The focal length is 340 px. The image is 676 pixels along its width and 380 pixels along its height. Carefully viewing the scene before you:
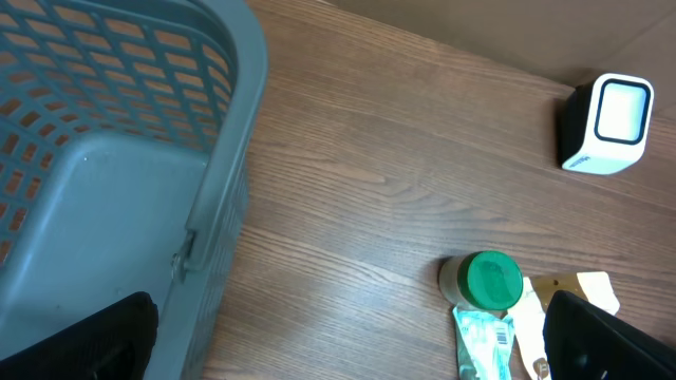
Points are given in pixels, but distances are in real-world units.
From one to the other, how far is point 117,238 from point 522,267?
1.708 feet

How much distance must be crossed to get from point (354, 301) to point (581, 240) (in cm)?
34.2

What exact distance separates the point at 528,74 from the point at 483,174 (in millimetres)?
202

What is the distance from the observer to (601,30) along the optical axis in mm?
461

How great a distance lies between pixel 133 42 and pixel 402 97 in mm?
370

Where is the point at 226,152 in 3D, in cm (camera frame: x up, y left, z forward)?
(2.0, 5.9, 18.0)

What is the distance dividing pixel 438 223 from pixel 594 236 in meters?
0.234

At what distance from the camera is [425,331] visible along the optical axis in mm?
436

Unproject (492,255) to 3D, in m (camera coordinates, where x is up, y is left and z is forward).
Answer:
(-0.073, -0.172, 0.383)

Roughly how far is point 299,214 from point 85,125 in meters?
0.278

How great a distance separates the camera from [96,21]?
0.759 feet

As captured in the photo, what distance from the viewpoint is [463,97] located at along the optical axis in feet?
1.749

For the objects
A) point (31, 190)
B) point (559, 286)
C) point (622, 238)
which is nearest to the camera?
point (31, 190)

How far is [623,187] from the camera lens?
0.521 m

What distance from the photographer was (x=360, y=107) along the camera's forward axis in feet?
1.675

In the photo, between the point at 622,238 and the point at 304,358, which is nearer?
the point at 304,358

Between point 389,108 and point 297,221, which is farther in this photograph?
point 389,108

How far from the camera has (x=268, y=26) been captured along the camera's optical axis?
1.742 ft

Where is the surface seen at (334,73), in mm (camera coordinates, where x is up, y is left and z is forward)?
(179, 7, 521)

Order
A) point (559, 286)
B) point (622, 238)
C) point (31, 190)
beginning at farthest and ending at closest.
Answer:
point (622, 238) → point (559, 286) → point (31, 190)

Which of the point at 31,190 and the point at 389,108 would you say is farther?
the point at 389,108

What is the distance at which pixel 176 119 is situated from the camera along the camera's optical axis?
36.6 cm

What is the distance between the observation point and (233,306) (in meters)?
0.420
